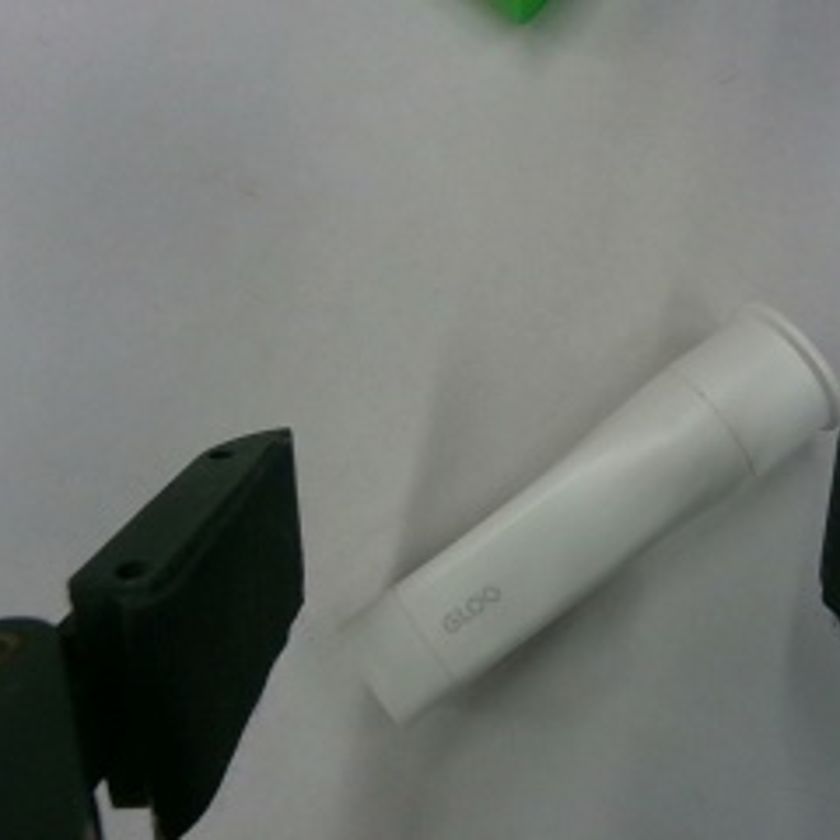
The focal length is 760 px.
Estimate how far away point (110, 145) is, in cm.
15.2
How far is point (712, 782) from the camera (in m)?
0.132
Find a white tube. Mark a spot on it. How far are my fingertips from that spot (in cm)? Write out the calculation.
Where the fingertips would meet: pixel (572, 464), depth ≈ 11.2 cm
White tube: pixel (743, 397), depth ≈ 12.6 cm
Ahead = object depth − fingertip depth = 12.6 − 11.2 = 1.4 cm
Right of the fingertips ≈ 3.0 cm
Down from the fingertips ≈ -1.0 cm
Total distance = √(ahead² + right² + down²) = √(1.4² + 3.0² + (-1.0)²) = 3.5 cm
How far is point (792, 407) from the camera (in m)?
0.127
